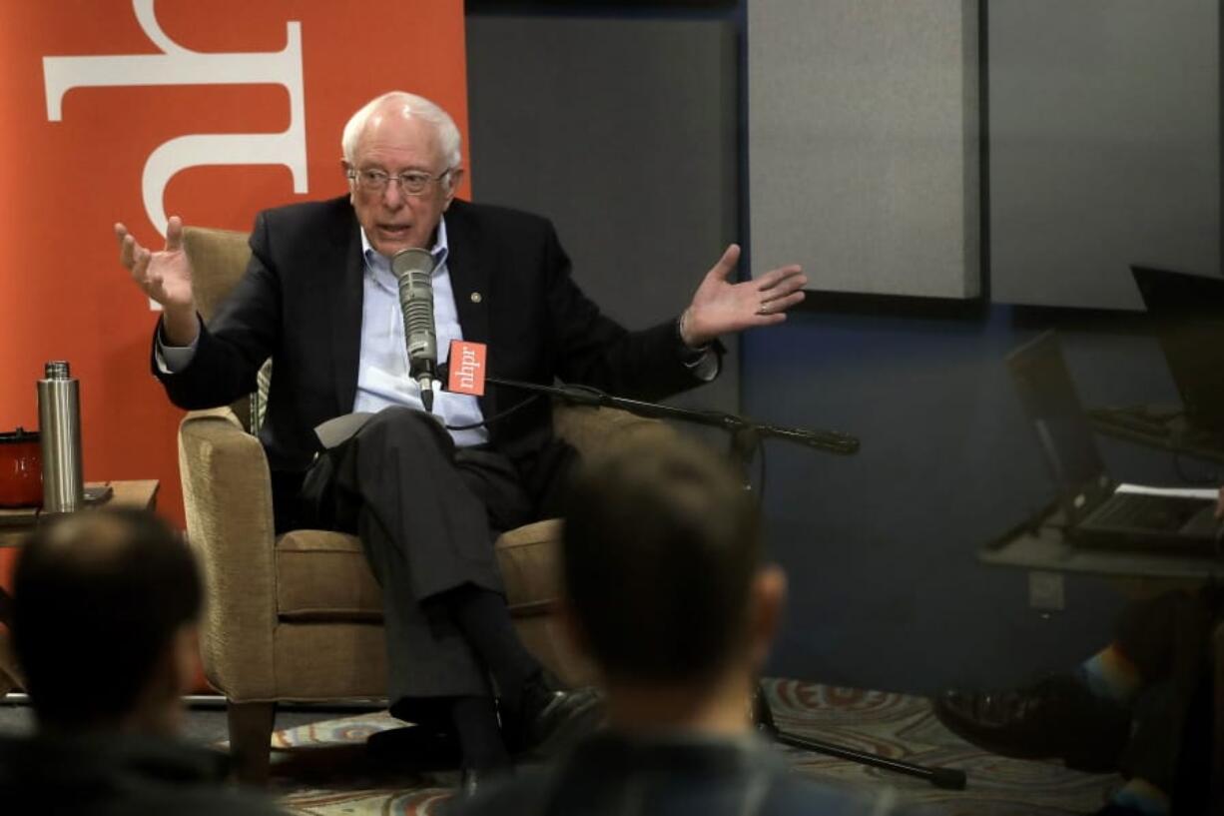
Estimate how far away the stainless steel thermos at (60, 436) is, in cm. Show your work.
Edges: (56, 361), (63, 513)
Actual size across the view ≈ 27.7 cm
Apparent size = sqrt((63 - 56)^2 + (513 - 361)^2) = 152 px
Focal length ≈ 3750 px
Depth = focal length * actual size / apparent size = 3750 * 27.7 / 152 = 683.4 cm
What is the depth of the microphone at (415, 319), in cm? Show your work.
Edges: (421, 248), (425, 410)
Actual size across the view ≈ 27.4 cm
Apparent size = sqrt((425 - 421)^2 + (410 - 248)^2) = 162 px
Depth = focal length * actual size / apparent size = 3750 * 27.4 / 162 = 634.3 cm
